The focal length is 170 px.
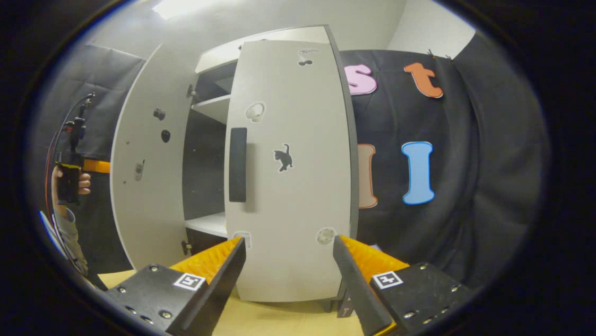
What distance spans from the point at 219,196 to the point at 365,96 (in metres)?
0.87

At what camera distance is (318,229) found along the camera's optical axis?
12.46 inches

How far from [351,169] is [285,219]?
0.17 meters

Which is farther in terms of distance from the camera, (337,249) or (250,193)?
(250,193)

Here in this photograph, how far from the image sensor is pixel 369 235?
0.68 metres

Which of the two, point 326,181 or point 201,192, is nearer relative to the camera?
point 326,181

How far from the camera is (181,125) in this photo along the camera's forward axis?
44.3 centimetres

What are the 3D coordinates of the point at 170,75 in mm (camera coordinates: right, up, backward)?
(-399, 334, -346)

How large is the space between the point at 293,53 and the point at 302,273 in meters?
0.60

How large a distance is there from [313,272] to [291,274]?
0.05m

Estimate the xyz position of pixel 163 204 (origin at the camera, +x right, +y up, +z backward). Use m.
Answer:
(-0.381, -0.119, -0.364)

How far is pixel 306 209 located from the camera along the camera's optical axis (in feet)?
1.05

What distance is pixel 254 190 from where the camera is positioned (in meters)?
0.33

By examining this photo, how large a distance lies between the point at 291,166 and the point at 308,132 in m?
0.09

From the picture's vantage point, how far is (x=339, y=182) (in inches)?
12.77

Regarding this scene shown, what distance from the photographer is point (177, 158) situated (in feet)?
1.43

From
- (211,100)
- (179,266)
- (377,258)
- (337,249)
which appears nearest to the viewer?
(179,266)

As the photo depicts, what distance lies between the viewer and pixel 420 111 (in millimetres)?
625

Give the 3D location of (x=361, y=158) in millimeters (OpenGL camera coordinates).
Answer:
(283, 49, -717)

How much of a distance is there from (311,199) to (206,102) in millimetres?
498

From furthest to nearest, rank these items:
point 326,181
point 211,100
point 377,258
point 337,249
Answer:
point 211,100 → point 326,181 → point 337,249 → point 377,258

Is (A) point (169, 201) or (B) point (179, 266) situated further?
(A) point (169, 201)

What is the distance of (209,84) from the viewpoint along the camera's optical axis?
0.56 meters
